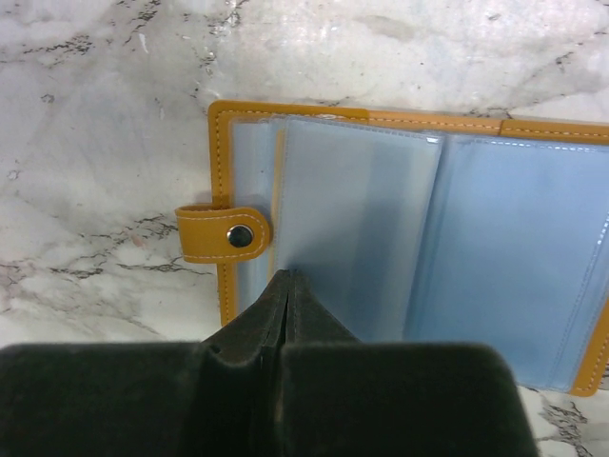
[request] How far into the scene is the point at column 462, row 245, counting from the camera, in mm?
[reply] 135 millimeters
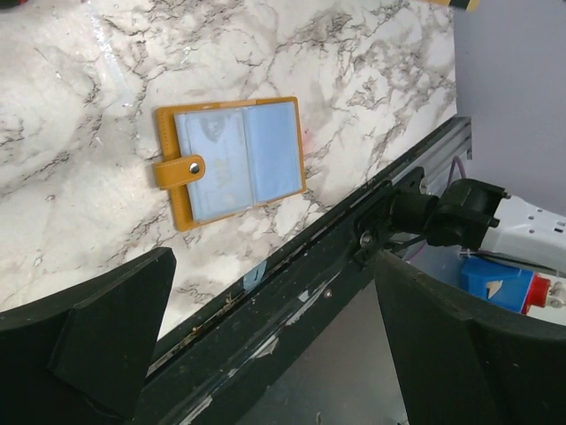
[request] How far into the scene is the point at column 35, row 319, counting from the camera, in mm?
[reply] 73 millimeters
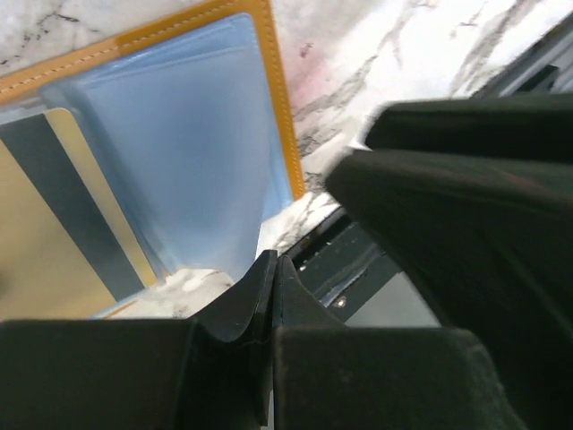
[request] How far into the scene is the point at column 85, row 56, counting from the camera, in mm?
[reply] 105 millimeters
